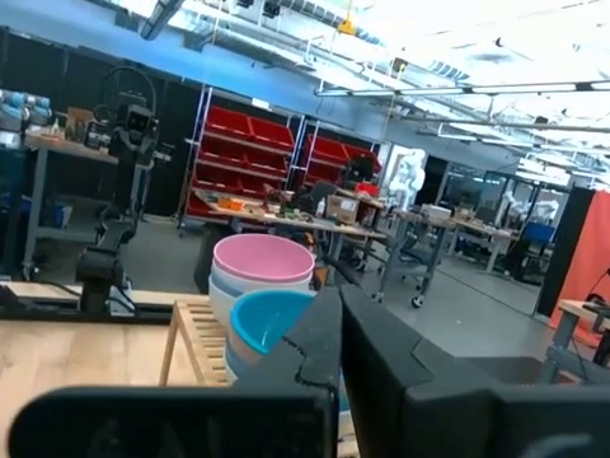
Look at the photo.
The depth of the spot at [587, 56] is 4.19 meters.
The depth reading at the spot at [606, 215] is 4.44 meters.
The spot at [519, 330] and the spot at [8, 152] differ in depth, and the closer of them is the spot at [8, 152].
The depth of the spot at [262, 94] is 5.36 meters.
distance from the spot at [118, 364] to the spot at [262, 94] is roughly 5.03 meters
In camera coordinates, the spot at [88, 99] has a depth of 4.37 meters.
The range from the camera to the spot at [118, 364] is 0.74 meters.
